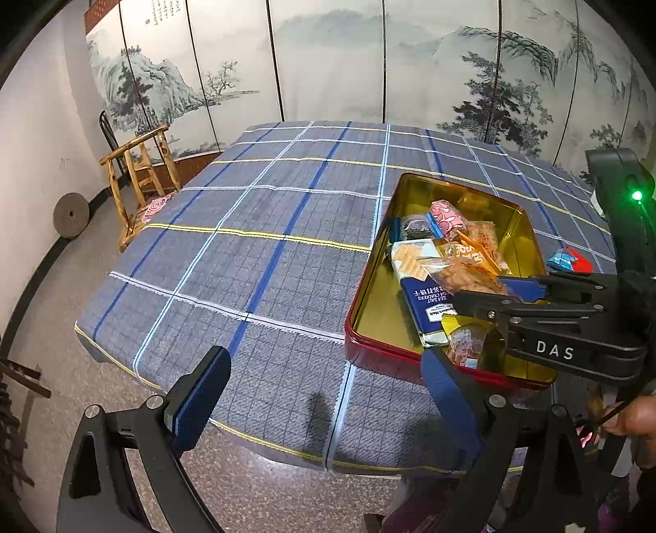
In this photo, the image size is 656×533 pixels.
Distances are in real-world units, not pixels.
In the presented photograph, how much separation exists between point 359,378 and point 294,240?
6.78 inches

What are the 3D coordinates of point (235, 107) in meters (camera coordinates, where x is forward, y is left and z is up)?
(1.066, 0.488, 0.924)

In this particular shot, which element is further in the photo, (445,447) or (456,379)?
(445,447)

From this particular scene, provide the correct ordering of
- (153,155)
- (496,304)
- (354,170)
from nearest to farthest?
(496,304), (354,170), (153,155)

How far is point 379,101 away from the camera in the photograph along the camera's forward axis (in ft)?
2.99

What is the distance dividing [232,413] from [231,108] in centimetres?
144.1

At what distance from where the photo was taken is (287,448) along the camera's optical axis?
0.528 ft

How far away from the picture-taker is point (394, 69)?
76.9 cm

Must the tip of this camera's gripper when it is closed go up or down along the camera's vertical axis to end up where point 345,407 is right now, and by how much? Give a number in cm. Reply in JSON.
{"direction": "down", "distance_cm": 6.3}

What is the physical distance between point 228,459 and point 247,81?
5.267 feet

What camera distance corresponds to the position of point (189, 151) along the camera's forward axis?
4.389 feet

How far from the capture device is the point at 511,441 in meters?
0.04

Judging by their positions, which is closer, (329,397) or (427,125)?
(329,397)

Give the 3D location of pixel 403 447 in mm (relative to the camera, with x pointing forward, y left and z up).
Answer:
(150, -57, -124)

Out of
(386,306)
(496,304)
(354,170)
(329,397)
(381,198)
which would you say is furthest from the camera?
(354,170)

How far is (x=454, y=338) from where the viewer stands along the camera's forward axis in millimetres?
175

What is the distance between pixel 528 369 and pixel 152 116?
1993mm

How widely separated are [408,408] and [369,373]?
0.144ft

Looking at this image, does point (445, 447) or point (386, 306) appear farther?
point (386, 306)

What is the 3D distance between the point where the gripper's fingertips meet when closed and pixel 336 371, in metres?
0.07

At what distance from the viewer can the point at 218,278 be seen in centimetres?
26.3

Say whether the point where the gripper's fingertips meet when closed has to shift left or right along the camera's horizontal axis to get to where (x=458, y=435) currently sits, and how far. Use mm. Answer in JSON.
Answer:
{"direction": "right", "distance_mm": 43}

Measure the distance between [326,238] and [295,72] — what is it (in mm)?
1075

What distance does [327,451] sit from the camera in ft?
0.51

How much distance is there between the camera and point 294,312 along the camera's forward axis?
23.1 cm

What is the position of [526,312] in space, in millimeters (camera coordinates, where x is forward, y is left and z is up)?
(103, -106, -18)

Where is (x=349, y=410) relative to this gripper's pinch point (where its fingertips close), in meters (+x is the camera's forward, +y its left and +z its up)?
(0.042, -0.017, -0.065)
